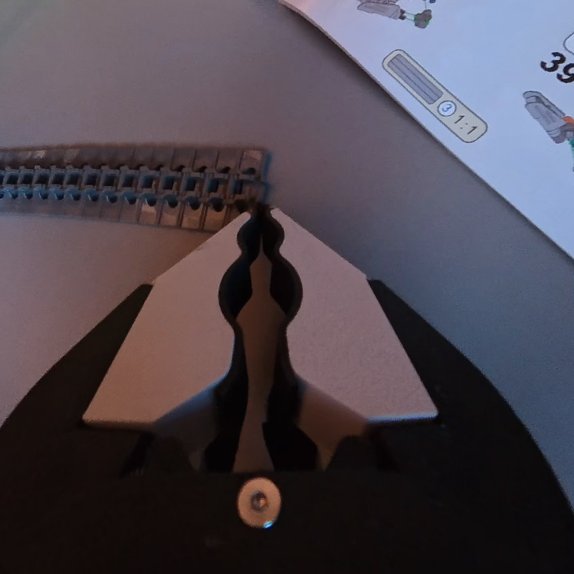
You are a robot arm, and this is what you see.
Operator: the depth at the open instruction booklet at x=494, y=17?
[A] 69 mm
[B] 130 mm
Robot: B
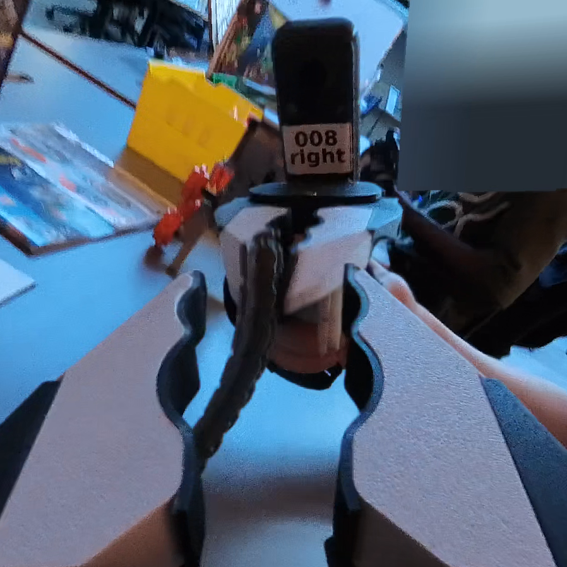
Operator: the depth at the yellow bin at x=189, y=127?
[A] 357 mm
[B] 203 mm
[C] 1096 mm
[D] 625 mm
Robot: D
